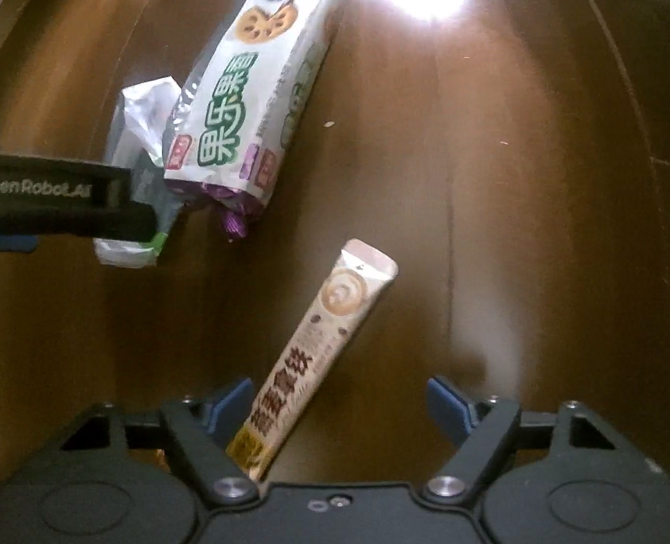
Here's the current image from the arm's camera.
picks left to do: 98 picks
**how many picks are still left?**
There are 98 picks left.

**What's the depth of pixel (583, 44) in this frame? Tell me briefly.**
0.173 metres.

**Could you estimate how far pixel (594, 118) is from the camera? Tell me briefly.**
Pixel (594, 118) sits about 0.166 metres away.

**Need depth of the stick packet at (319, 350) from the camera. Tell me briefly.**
Estimated at 0.168 metres.

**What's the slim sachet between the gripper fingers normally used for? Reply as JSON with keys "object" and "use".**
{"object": "slim sachet", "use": "holding a single serving of instant drink mix"}

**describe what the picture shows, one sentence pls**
A dark gripper with blue fingertips is over a brown wooden surface holding a slim beige packet, a white and purple snack package and a crumpled clear-and-white wrapper.

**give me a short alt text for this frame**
Gripper above packets on brown wood

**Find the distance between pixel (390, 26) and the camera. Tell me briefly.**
It's about 0.200 metres away.

